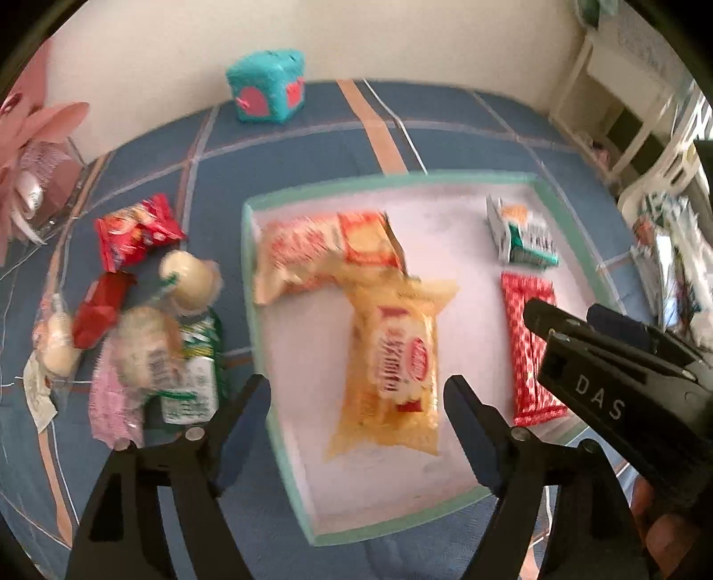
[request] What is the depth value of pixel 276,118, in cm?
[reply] 26.0
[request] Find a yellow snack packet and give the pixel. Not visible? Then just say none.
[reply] 397,366
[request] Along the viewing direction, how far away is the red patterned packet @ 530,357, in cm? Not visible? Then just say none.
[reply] 16.6
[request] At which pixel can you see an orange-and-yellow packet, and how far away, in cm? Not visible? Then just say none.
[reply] 321,250, 15.8 cm
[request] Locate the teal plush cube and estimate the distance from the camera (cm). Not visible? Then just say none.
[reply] 268,85, 21.6 cm
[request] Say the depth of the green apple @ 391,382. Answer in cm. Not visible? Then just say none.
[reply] none
